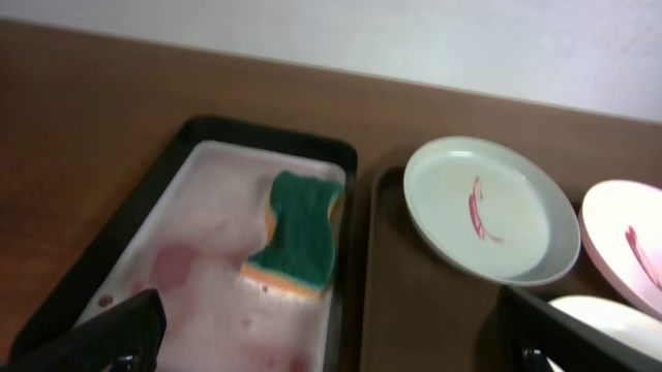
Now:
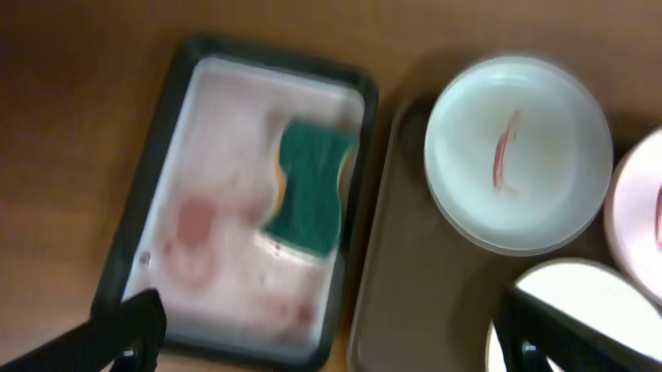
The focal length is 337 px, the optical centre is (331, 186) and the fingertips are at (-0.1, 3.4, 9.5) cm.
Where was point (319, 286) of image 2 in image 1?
[314, 331]
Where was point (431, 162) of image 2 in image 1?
[414, 208]
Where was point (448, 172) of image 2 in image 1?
[431, 222]
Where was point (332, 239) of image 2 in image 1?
[326, 269]
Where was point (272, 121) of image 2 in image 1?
[262, 184]
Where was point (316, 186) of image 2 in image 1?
[306, 221]
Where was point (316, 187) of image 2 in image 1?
[307, 222]
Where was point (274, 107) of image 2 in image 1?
[264, 174]
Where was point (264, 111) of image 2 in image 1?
[254, 176]
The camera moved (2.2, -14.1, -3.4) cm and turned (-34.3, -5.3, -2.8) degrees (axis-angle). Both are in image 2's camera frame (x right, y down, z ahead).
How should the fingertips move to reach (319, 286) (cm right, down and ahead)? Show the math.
Same point in image 1: (314, 331)
Lens distortion: small
With the camera's turn undone = (314, 331) rotated by (34.3, 5.3, 2.8) degrees = (344, 120)
Shift in y = 120 - 286 = -166 px
Pixels from centre = 120 - 186 = -66 px
Depth = (focal length * move down - pixels from centre * move ahead) / shift = (337 * (-14.1) - (-66) * (-3.4)) / (-166) = (-4751.7 - 224.4) / (-166) = -4976.1 / (-166) = 30.0 cm
Right of the camera = (x - centre x) * depth / focal length = (319 - 331) * 30.0 / 337 = -1.1 cm
Down from the camera = (y - centre y) * depth / focal length = (286 - 186) * 30.0 / 337 = 8.9 cm
Offset = (right, down, depth) - fingertips = (-1.1, 8.9, 30.0) - (-0.1, 3.4, 9.5) = (-1.0, 5.5, 20.5) cm
Would closing now pinch that exact spot? no
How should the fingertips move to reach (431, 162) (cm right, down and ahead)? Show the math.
Same point in image 1: (414, 208)
Lens distortion: small
With the camera's turn undone = (414, 208) rotated by (34.3, 5.3, 2.8) degrees = (469, -10)
Shift in y = -10 - 162 = -172 px
Pixels from centre = -10 - 186 = -196 px
Depth = (focal length * move down - pixels from centre * move ahead) / shift = (337 * (-14.1) - (-196) * (-3.4)) / (-172) = (-4751.7 - 666.4) / (-172) = -5418.1 / (-172) = 31.5 cm
Right of the camera = (x - centre x) * depth / focal length = (431 - 331) * 31.5 / 337 = 9.3 cm
Down from the camera = (y - centre y) * depth / focal length = (162 - 186) * 31.5 / 337 = -2.2 cm
Offset = (right, down, depth) - fingertips = (9.3, -2.2, 31.5) - (-0.1, 3.4, 9.5) = (9.4, -5.6, 22.0) cm
Would closing now pinch that exact spot? no
